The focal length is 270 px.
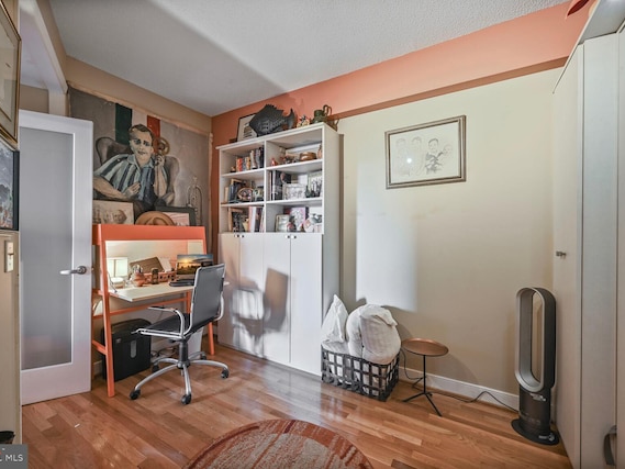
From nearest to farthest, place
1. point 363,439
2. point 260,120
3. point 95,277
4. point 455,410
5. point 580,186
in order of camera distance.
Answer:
point 580,186
point 363,439
point 455,410
point 95,277
point 260,120

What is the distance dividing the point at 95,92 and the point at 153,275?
1.66 m

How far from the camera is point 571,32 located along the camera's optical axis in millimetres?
1698

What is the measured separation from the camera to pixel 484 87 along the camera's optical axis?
198cm

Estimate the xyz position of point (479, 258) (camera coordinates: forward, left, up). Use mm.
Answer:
(2012, -1212, -175)

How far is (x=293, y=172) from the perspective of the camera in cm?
274

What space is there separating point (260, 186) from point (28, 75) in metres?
1.96

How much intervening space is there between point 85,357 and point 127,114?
7.00 feet

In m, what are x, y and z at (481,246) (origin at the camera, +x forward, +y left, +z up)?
(2.01, -1.22, -0.09)

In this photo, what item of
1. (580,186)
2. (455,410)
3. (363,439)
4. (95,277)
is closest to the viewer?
(580,186)

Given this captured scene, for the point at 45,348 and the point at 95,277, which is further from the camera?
the point at 95,277

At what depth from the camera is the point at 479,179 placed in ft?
6.58

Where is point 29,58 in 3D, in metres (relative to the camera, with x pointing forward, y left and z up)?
(1.70, 1.87, 1.16)

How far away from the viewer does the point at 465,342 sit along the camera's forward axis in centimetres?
206

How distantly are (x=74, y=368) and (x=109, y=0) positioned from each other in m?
2.54

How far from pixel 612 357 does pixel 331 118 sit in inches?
94.3

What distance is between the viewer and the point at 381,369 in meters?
1.97

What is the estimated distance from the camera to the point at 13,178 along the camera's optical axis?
1.12 m

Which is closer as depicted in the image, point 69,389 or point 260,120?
point 69,389

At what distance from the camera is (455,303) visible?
209 centimetres

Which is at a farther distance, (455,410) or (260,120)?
(260,120)

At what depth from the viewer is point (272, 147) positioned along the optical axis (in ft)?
8.84

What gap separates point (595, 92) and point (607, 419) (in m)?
1.47
